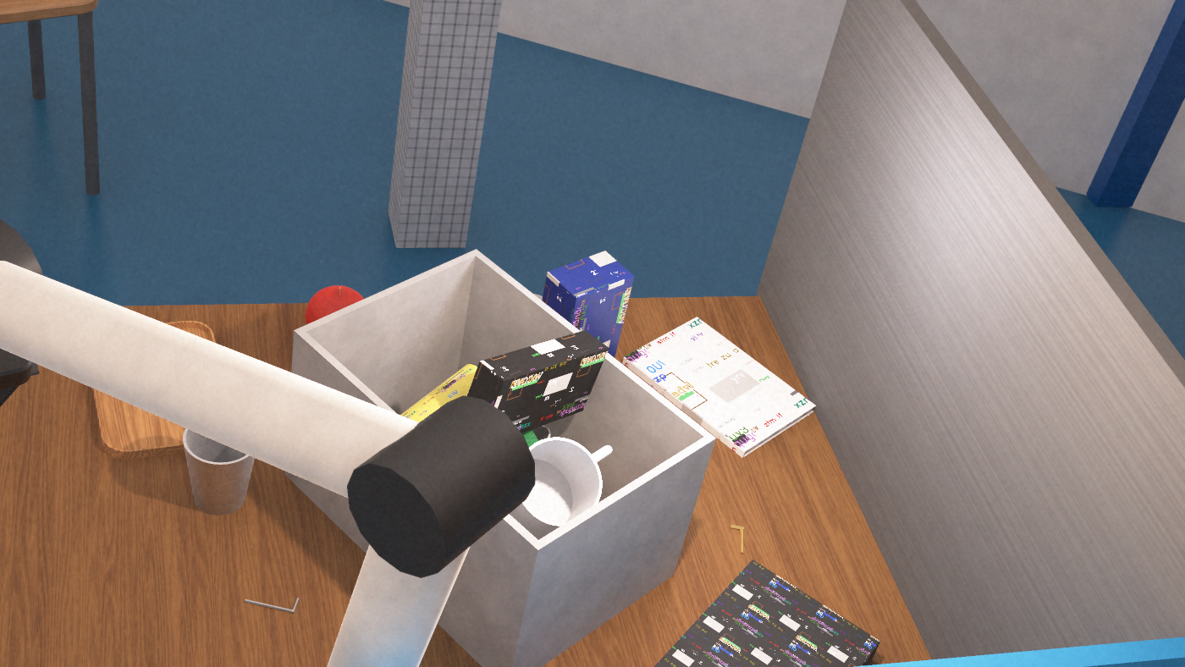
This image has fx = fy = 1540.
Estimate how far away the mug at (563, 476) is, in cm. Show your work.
Physical size ≈ 10.0 cm
Edges: (546, 534), (574, 441)
Size in the image = √((574 − 546)² + (534 − 441)²) = 97 px
Depth = focal length × physical size ÷ size in the image = 1540 × 10.0 ÷ 97 = 158.8 cm
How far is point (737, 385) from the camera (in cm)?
200.9
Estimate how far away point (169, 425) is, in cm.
179.4
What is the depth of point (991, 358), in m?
1.591
